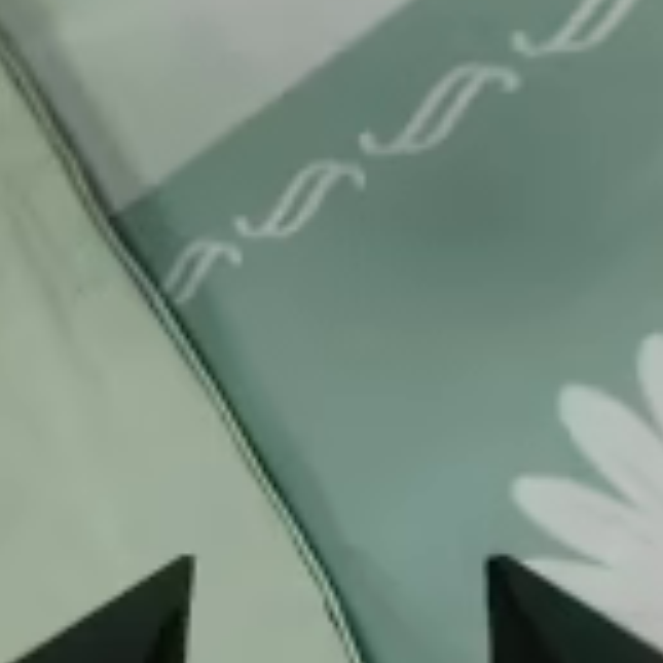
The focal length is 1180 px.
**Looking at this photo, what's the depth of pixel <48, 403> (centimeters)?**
29.5 cm

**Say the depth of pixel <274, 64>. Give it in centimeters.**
23.7 cm

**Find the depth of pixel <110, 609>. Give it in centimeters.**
16.7 cm

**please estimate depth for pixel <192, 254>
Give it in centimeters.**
26.0 cm

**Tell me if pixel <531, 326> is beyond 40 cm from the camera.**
no

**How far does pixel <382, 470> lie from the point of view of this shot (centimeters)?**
25.5 cm

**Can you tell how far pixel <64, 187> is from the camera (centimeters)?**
27.1 cm

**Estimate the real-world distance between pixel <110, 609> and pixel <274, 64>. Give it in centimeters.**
11.8 cm

